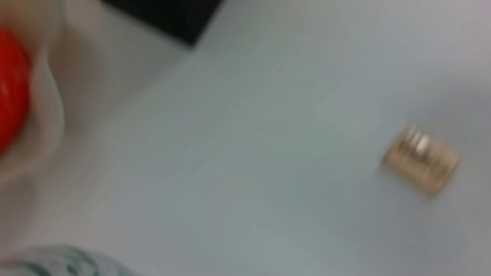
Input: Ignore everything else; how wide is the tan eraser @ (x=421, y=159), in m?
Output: About 0.031 m
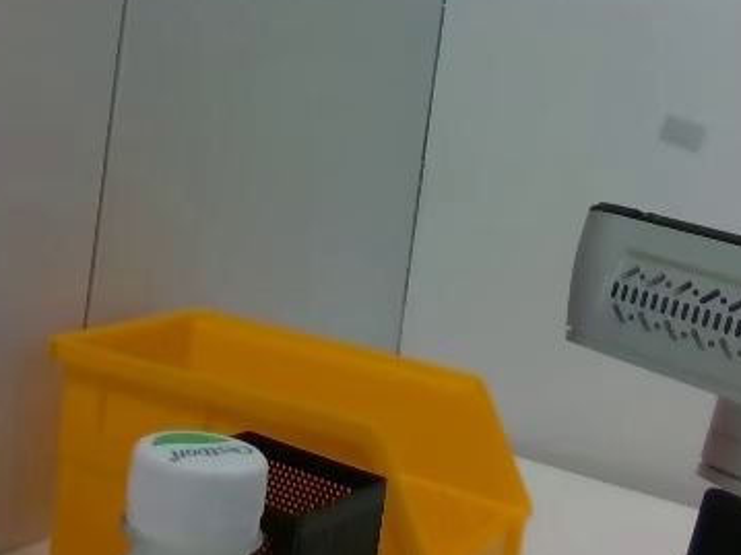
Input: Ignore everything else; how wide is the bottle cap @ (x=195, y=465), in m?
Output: About 0.030 m
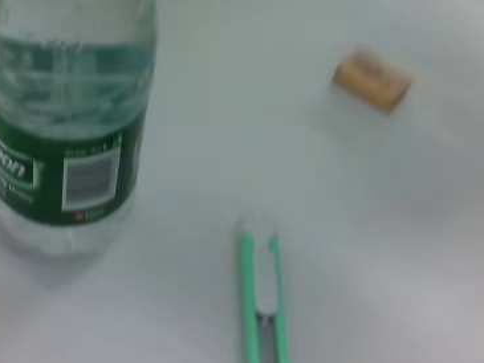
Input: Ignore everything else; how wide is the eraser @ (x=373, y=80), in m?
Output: About 0.034 m
